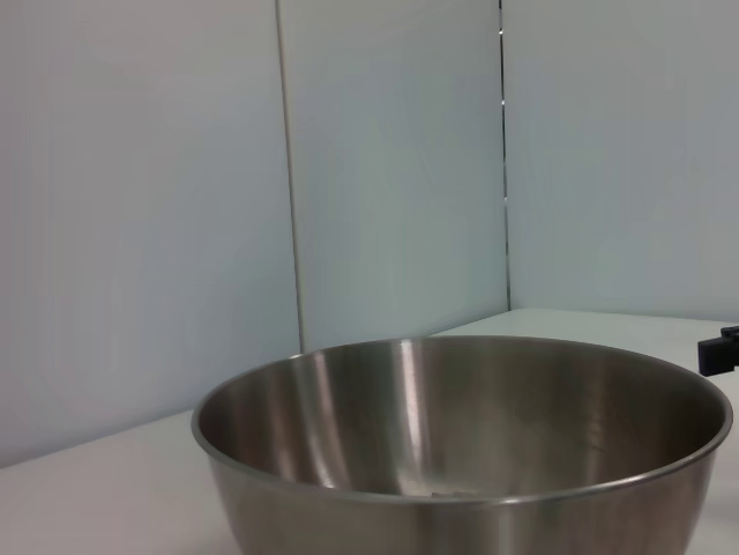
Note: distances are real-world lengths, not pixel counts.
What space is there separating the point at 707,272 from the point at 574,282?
16.0 centimetres

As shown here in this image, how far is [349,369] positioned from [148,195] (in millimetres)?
281

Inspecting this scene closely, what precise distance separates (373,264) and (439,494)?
421 millimetres

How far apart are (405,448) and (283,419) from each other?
0.076 m

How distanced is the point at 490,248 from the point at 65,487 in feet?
2.082

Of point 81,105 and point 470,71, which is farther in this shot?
point 470,71

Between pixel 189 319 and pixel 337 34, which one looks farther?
pixel 337 34

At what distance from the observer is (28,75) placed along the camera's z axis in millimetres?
504

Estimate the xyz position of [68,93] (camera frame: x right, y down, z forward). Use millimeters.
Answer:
(-216, -139, 525)

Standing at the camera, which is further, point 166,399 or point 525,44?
point 525,44

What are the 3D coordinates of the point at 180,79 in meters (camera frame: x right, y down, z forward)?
(-0.151, -0.168, 0.591)

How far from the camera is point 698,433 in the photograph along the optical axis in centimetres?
28.4

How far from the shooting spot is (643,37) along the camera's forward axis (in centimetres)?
82.2

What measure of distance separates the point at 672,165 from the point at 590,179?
0.324 feet

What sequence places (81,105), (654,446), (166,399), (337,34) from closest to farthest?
(654,446)
(81,105)
(166,399)
(337,34)

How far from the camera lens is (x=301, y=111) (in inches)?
27.14

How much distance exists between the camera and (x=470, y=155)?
2.957ft

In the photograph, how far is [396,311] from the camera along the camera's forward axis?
811mm

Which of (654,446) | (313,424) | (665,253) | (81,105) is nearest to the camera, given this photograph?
(654,446)

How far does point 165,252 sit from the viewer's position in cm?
58.9

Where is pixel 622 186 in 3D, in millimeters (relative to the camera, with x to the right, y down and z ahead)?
(319, -114, 865)

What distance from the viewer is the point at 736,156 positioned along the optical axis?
30.63 inches

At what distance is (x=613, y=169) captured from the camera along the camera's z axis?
2.851ft
